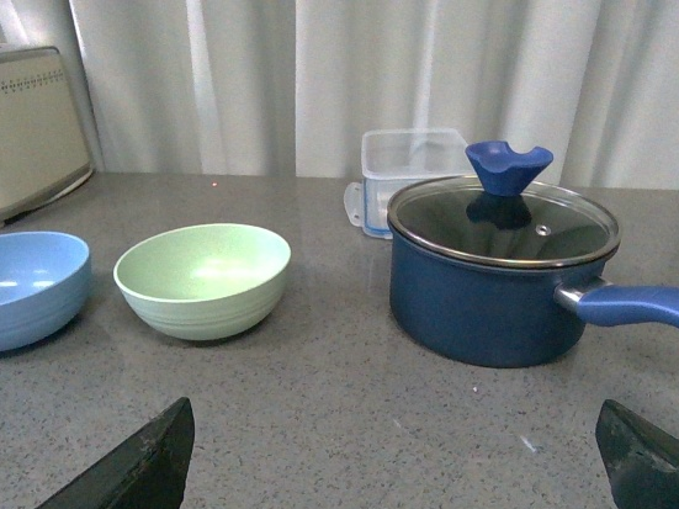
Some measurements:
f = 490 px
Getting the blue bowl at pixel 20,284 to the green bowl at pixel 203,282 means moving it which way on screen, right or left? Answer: right
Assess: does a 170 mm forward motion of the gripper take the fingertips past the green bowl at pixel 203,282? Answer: no
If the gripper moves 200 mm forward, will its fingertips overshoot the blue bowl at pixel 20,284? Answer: no
